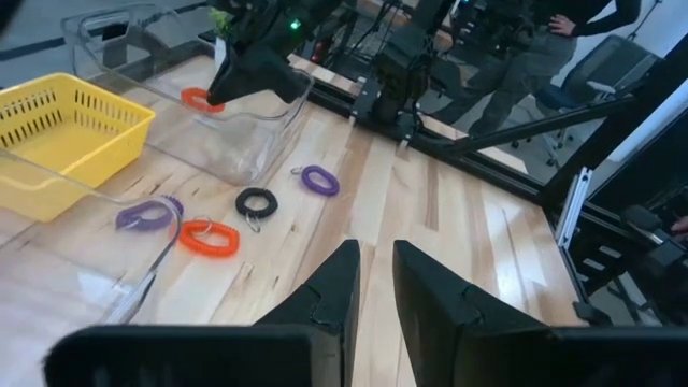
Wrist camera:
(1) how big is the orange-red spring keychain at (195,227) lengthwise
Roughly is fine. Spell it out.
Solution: six centimetres
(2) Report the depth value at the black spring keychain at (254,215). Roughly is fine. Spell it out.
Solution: forty-one centimetres
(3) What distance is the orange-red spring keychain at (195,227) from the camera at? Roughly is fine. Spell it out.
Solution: thirty-seven centimetres
